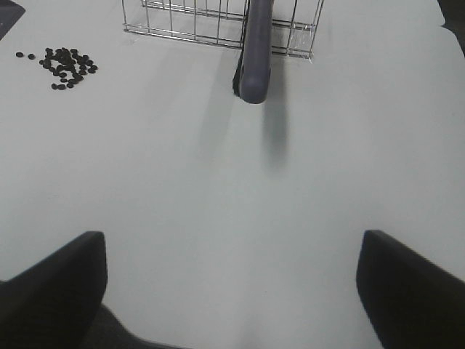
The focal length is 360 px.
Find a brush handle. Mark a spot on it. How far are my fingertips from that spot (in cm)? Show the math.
Where the fingertips would meet: at (233, 256), depth ~ 12.0 cm
Brush handle: at (254, 81), depth ~ 32.5 cm
Forward = object depth - fingertip depth = 32.5 - 12.0 = 20.5 cm
Right of the fingertips ~ 1.9 cm
Down from the fingertips ~ -10.3 cm
Distance = sqrt(forward**2 + right**2 + down**2) = sqrt(20.5**2 + 1.9**2 + (-10.3)**2) = 23.0 cm
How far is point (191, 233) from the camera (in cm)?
36.9
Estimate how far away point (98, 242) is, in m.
0.112
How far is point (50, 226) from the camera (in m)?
0.363
